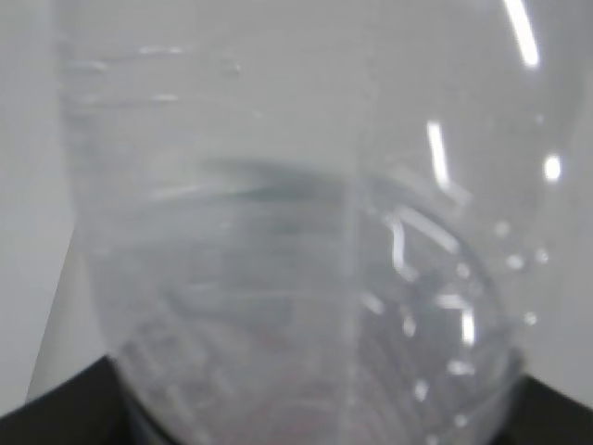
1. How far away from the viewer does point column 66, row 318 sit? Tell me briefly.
The estimated depth of point column 66, row 318 from the camera is 383 millimeters.
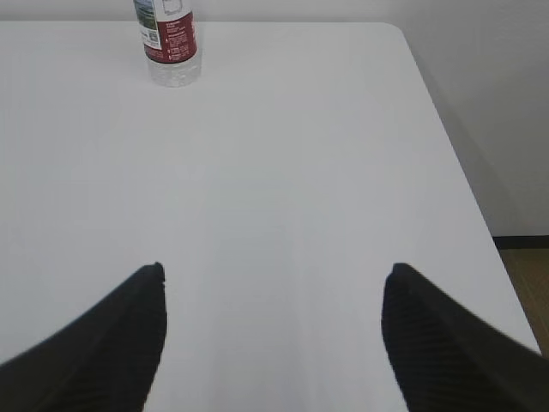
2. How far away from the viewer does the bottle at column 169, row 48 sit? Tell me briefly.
The estimated depth of the bottle at column 169, row 48 from the camera is 461 millimeters.
